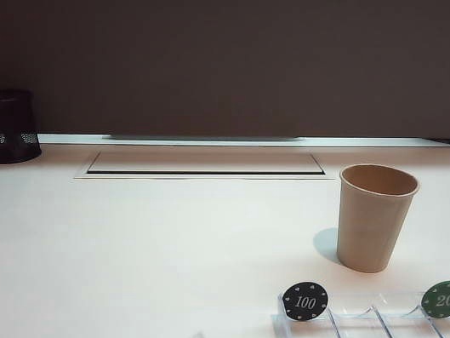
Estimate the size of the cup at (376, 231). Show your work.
Actual size ≈ 10.9 cm
Edges: (375, 271), (380, 165)
Size in the image = sqrt((380 - 375)^2 + (271 - 165)^2) = 106 px
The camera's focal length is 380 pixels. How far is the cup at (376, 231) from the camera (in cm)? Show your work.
Depth = focal length * actual size / size in the image = 380 * 10.9 / 106 = 39.1 cm
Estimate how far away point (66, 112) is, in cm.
65.7
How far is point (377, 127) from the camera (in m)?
0.720
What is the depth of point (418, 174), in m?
0.634
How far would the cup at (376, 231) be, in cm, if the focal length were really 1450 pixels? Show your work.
Depth = focal length * actual size / size in the image = 1450 * 10.9 / 106 = 149.1 cm
